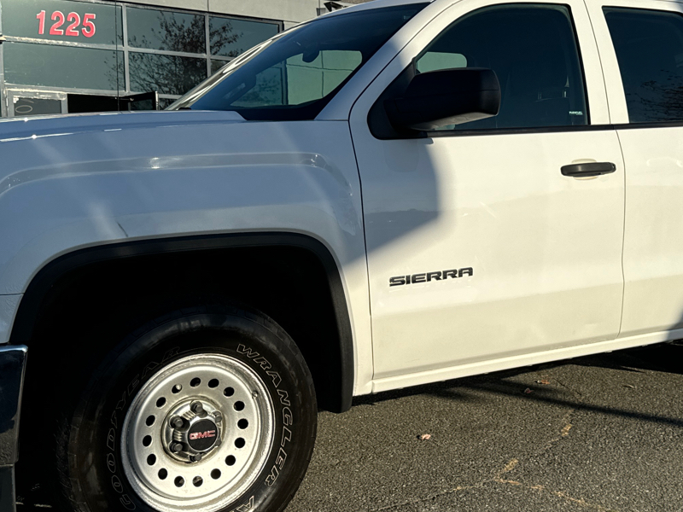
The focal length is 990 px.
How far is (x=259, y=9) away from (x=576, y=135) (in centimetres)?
1724

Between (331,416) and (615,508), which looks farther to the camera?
(331,416)

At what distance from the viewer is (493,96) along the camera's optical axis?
138 inches

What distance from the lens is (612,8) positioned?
4595 mm

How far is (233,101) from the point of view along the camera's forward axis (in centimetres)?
437

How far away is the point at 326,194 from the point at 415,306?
574 mm

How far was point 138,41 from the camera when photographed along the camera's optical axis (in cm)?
1944

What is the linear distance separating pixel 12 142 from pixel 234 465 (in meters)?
1.34

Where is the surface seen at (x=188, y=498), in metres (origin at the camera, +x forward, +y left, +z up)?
(3.47, 0.53, -0.85)

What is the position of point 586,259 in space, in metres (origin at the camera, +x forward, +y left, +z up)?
(4.23, -1.06, -0.02)

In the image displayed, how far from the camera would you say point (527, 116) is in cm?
420

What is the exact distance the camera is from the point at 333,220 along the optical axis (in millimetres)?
3598

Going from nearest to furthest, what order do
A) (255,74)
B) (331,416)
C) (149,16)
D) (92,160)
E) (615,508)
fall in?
(92,160), (615,508), (255,74), (331,416), (149,16)

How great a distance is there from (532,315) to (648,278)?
2.27 feet

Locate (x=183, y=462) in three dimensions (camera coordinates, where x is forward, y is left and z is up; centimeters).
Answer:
(347, 55, -72)

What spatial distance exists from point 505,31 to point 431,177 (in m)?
0.92

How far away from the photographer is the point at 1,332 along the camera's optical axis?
3093mm

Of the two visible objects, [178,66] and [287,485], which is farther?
[178,66]

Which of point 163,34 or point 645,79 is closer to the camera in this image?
point 645,79

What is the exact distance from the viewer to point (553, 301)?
4168 mm

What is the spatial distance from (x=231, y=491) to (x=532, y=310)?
1.46m

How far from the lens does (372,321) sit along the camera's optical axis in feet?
12.2

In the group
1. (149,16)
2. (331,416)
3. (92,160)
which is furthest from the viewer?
(149,16)
